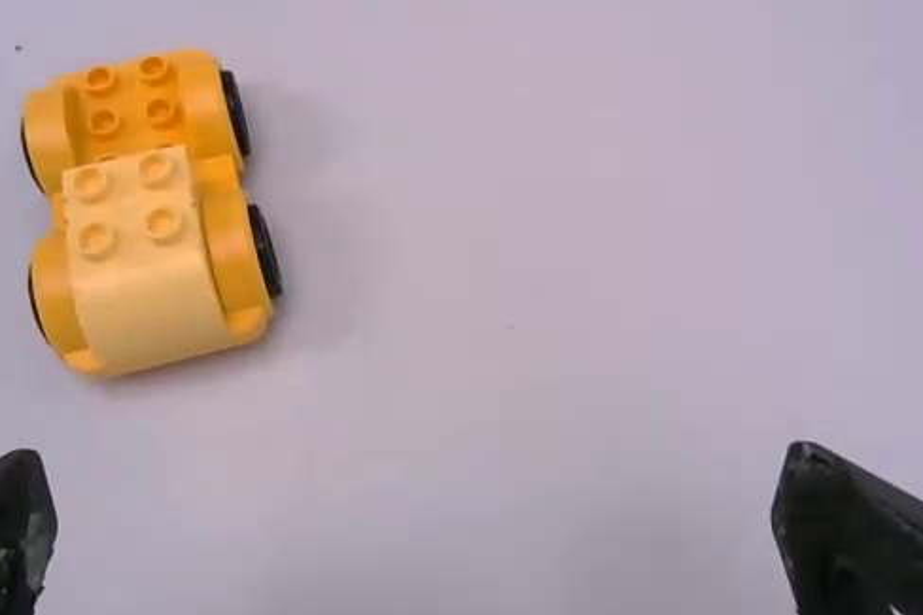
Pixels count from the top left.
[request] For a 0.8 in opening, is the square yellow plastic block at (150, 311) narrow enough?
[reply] no
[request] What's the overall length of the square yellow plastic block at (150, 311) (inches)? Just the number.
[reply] 2.1
